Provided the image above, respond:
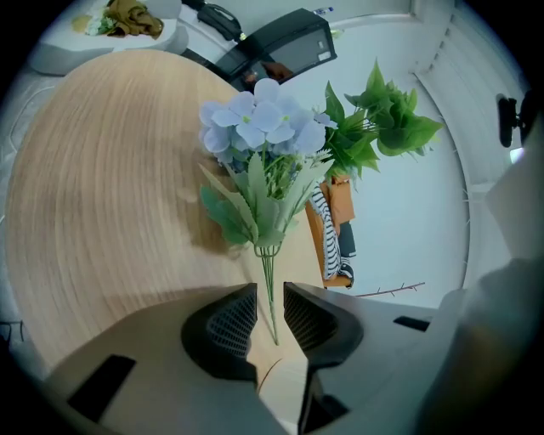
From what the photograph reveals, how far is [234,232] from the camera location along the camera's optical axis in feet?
0.362

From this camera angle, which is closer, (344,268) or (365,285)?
(344,268)

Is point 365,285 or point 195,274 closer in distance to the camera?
point 195,274

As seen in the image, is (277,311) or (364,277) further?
(364,277)

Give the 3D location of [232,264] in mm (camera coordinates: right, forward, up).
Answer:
(-40, 126, -48)

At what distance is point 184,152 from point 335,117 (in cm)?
21.2

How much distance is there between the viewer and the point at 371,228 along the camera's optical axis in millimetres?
1549

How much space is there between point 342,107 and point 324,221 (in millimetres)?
1234

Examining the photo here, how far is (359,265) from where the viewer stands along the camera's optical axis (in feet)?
5.472

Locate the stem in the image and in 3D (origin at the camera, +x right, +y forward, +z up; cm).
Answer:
(270, 289), at (0.0, 13.6, -8.1)

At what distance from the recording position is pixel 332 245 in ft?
4.435

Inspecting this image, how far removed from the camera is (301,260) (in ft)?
0.926

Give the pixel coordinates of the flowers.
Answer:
[263,123]

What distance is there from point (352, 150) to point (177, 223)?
0.259m

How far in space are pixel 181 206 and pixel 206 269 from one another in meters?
0.058

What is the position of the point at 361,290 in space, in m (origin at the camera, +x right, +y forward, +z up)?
(1.447, 1.654, -1.146)

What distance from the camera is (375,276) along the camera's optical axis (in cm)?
155.1

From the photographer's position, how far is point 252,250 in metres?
0.154

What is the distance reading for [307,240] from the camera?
347 mm
